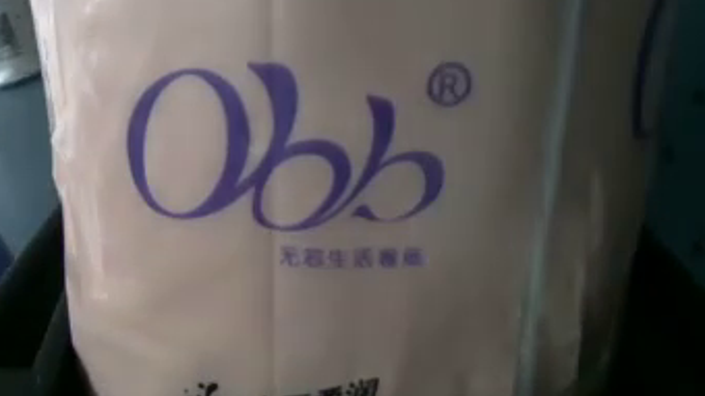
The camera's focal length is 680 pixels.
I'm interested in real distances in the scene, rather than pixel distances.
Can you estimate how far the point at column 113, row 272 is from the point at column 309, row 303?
About 21 millimetres, straight-line.

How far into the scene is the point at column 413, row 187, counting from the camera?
Roughly 64 millimetres.

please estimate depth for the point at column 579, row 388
It's roughly 80 millimetres from the lens.

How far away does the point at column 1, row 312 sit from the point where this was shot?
83 millimetres from the camera.

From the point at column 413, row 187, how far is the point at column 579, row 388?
Approximately 34 millimetres.

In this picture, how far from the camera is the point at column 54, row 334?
The depth is 80 millimetres.

